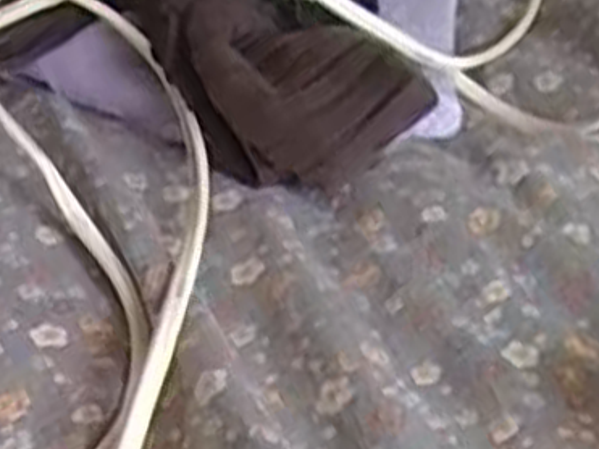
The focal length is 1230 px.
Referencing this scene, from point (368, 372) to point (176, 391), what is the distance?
6.2 centimetres

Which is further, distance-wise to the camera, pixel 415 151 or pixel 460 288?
pixel 415 151

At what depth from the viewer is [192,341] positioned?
15.81 inches

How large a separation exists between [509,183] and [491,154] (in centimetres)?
2.4

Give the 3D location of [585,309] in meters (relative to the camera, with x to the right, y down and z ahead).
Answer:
(0.098, 0.029, 0.430)

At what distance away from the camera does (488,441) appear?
37.8 centimetres

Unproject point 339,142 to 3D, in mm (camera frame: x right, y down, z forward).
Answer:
(15, -31, 464)

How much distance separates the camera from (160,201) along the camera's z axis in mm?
494

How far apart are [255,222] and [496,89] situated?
0.16 metres

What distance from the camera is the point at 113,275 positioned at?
0.45 metres

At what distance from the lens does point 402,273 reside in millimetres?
449

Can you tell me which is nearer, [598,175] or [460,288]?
[460,288]

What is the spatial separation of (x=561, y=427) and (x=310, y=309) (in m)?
0.09

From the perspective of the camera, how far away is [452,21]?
2.007 feet

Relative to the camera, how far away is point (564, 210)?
18.82 inches

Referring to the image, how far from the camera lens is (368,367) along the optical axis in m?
0.39

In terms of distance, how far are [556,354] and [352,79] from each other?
132 mm

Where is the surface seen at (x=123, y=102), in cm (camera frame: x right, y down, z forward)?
(-8.2, -5.7, 56.6)

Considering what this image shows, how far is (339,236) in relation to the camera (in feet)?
1.54

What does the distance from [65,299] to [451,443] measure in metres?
0.15
